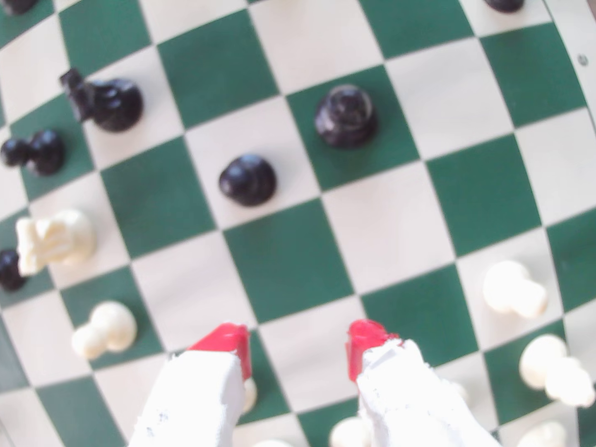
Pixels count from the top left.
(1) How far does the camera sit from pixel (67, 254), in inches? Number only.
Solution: 7
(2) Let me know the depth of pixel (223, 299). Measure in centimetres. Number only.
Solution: 18
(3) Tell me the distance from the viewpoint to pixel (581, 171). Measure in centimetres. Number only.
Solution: 17
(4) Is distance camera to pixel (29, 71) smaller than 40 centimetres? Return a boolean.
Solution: true
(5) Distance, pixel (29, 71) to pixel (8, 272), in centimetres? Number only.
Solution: 8
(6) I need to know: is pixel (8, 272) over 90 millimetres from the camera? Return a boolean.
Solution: true
